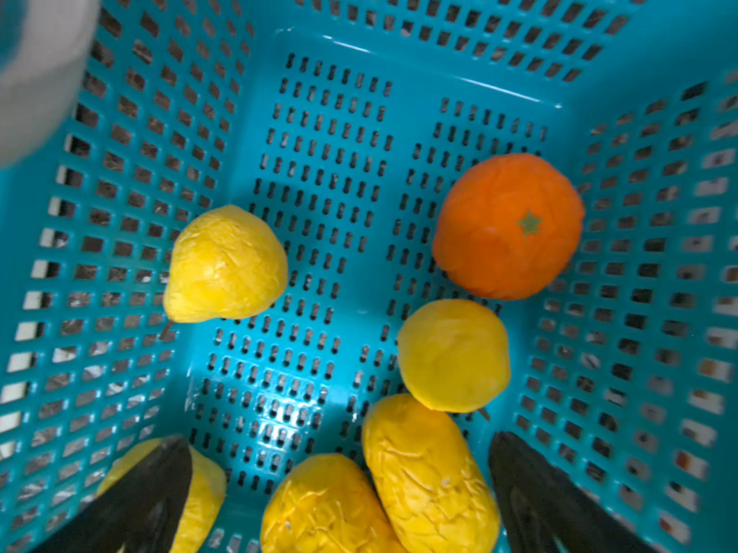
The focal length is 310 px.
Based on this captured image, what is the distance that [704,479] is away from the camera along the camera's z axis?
4.42 inches

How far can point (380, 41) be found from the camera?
7.18 inches

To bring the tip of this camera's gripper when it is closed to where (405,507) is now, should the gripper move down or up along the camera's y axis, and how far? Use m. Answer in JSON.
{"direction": "down", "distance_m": 0.050}

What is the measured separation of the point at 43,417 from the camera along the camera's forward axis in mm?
114

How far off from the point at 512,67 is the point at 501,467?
0.193 m

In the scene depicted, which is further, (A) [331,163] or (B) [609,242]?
(A) [331,163]

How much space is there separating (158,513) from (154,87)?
0.471 feet

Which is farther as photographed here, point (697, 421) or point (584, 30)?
point (584, 30)

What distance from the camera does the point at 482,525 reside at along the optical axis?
14.9 centimetres

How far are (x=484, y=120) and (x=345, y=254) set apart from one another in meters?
0.118

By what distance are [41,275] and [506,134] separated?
23.7 centimetres

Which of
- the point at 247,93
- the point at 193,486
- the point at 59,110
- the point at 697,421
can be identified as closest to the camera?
the point at 59,110

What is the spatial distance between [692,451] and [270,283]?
0.169 meters

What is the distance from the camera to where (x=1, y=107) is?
0.185 ft

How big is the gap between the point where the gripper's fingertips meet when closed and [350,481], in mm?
78

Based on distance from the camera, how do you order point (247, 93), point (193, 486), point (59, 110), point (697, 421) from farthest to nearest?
1. point (247, 93)
2. point (193, 486)
3. point (697, 421)
4. point (59, 110)

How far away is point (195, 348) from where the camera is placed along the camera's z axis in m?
0.185

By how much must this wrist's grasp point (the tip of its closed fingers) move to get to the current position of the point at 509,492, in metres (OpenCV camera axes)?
(0.048, 0.006, -0.006)

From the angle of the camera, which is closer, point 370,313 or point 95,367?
point 95,367

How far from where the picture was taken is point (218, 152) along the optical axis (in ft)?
0.551

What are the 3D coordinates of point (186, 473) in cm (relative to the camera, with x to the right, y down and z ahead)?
(-5.6, 5.6, 8.9)

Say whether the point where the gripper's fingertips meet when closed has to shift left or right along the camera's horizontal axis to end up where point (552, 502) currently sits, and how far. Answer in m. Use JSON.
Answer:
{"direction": "right", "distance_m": 0.050}

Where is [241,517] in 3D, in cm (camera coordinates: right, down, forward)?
(-7.8, 13.7, 18.2)

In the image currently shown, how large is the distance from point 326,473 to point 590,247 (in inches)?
6.96

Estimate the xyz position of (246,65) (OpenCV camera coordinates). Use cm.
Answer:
(-7.1, -11.5, 17.3)

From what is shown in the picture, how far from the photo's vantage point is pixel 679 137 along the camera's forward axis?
0.147m

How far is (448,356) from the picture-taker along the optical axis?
142 millimetres
